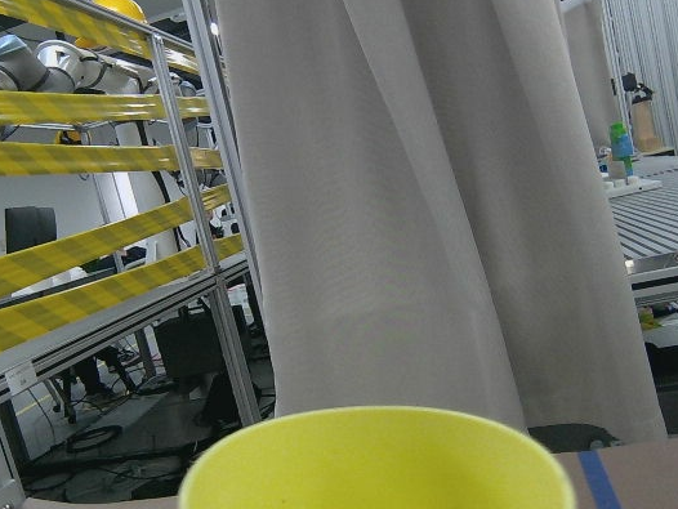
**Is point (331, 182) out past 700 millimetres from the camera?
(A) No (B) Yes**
B

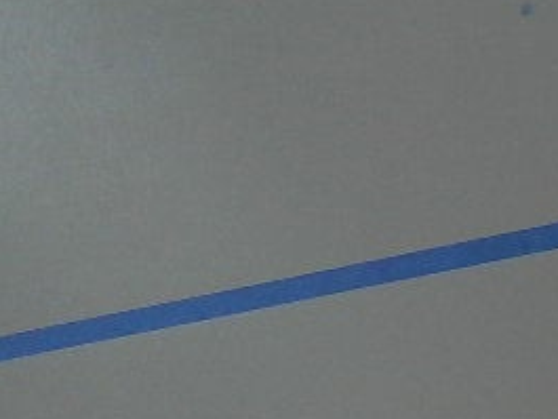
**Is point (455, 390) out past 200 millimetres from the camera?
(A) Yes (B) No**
A

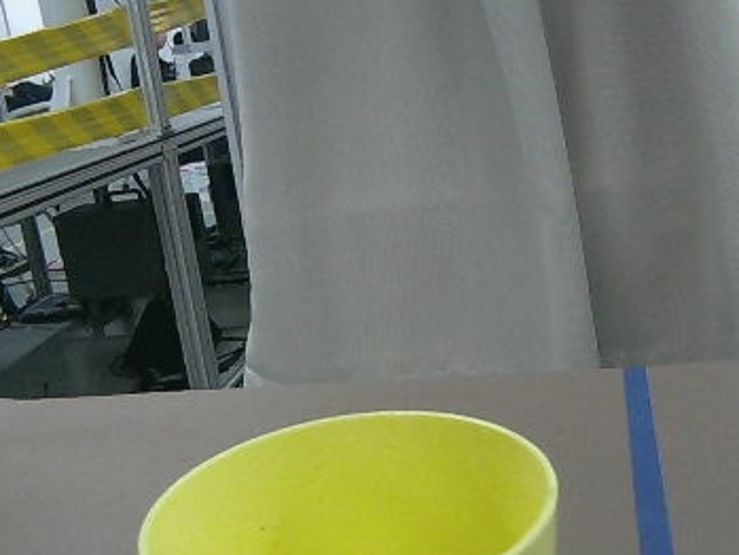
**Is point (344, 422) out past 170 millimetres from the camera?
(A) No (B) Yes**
B

